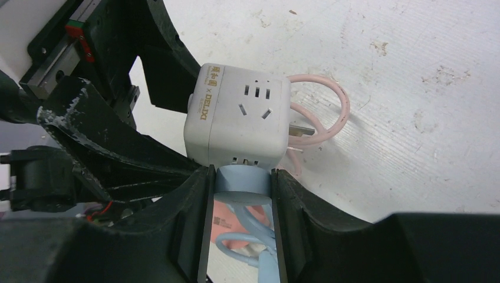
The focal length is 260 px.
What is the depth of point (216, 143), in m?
0.14
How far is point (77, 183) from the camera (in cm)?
37.7
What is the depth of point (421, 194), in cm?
24.2
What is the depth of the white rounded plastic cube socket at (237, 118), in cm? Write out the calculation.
True span ≈ 5.5 cm
Edge pixels: (188, 111), (288, 127)
Apparent span = √((288 - 188)² + (127 - 111)²) = 101 px
Distance from the camera = focal length × true span / apparent span = 260 × 5.5 / 101 = 14.2 cm
